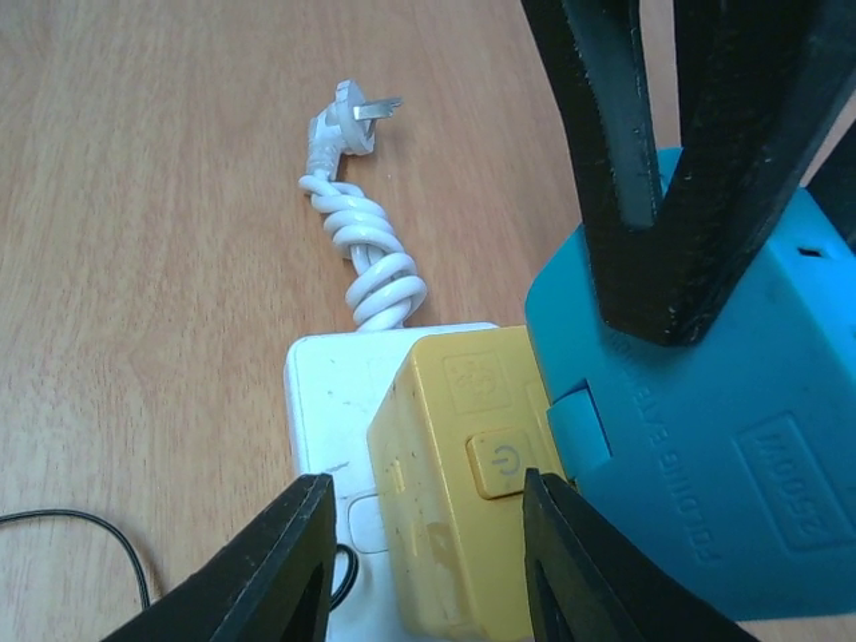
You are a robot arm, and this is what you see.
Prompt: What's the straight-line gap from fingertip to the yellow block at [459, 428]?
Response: approximately 1.5 cm

